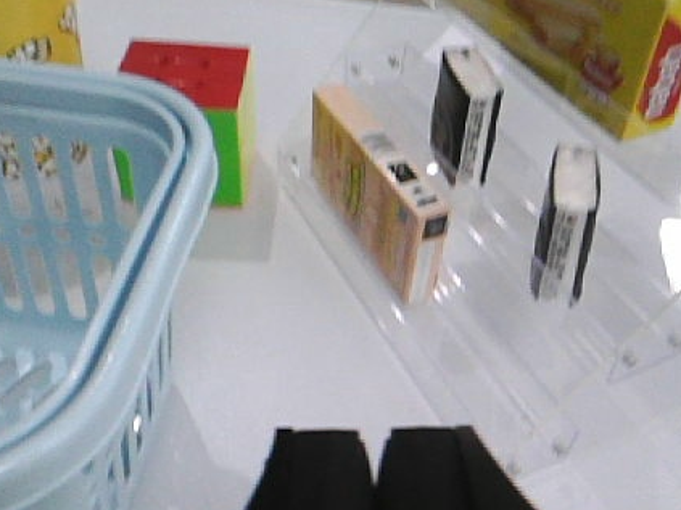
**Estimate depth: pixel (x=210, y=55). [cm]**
about 58.3 cm

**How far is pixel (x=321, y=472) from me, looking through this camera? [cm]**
about 9.9 cm

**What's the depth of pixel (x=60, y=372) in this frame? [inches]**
about 18.6 in

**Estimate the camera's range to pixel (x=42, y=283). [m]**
about 0.463 m

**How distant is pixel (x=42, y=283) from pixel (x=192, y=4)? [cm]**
about 45.5 cm

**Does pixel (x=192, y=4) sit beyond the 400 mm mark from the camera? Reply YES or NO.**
YES

